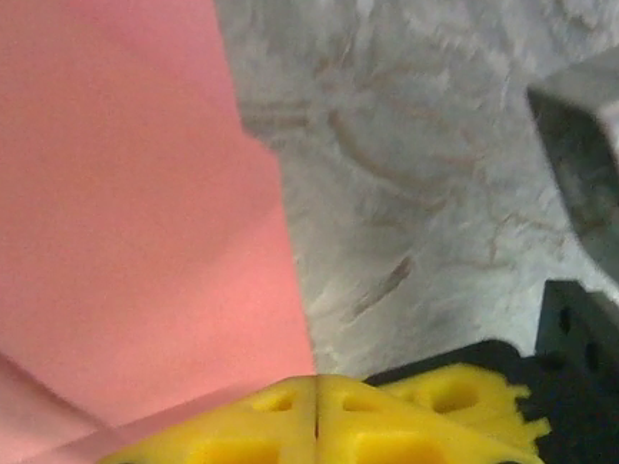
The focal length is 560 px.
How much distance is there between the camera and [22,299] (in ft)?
0.277

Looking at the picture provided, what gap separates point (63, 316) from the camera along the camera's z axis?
0.089m

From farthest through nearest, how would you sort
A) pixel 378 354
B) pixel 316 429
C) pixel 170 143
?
pixel 378 354 > pixel 170 143 > pixel 316 429

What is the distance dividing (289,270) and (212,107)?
0.126 ft

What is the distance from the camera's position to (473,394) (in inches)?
4.82

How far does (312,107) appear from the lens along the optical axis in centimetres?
11.8

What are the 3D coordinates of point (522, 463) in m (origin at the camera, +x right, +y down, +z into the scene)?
(0.024, 0.026, 0.065)

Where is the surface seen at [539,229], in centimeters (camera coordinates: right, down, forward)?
(8.3, -0.1, 20.3)

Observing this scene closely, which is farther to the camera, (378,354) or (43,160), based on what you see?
(378,354)

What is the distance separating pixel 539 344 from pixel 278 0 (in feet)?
0.374

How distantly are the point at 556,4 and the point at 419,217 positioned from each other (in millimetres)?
91

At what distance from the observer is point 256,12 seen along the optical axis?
4.07 inches

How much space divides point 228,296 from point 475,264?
0.318 feet

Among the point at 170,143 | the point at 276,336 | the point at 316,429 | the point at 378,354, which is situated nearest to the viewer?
the point at 316,429

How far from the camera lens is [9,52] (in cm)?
7.7

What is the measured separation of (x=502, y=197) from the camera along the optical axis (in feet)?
0.591

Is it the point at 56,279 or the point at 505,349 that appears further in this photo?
the point at 505,349

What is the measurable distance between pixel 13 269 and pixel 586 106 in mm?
91

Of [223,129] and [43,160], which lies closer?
[43,160]

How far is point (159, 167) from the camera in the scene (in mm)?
95

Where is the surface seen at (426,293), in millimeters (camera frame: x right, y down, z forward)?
(34, 17, 162)

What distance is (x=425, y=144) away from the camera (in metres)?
0.147

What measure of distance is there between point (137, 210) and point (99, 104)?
0.060ft
